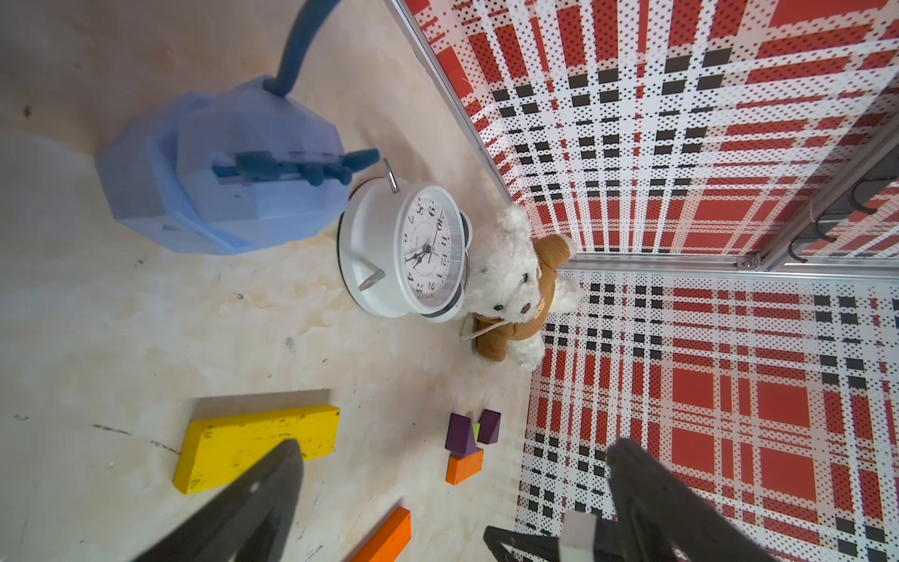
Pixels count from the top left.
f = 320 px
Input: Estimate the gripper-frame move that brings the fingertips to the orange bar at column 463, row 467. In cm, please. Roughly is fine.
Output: In the end effector's frame, the offset from the fingertips to the orange bar at column 463, row 467 is 1 centimeter right, 31 centimeters down and 21 centimeters forward.
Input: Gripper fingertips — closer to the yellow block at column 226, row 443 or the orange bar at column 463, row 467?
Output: closer: the yellow block
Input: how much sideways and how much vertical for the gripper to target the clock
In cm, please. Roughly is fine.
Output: 3 centimeters left and 1 centimeter up in the tool frame.
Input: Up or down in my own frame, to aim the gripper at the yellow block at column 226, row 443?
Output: For pointing at the yellow block at column 226, row 443, the required vertical shift in the gripper's frame is down.
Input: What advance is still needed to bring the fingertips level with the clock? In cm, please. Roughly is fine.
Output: The clock is 15 centimeters ahead.
